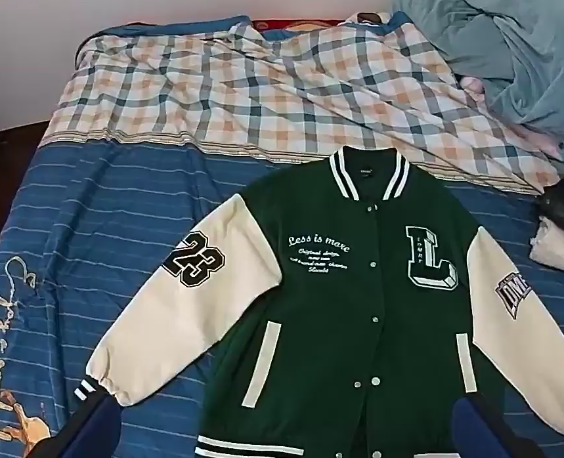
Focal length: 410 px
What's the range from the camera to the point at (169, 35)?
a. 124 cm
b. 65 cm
a
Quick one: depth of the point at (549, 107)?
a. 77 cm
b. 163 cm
a
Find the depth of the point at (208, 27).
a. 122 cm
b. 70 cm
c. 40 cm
a
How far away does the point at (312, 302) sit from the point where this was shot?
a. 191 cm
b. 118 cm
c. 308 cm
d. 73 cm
d
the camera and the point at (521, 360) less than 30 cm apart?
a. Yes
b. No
b
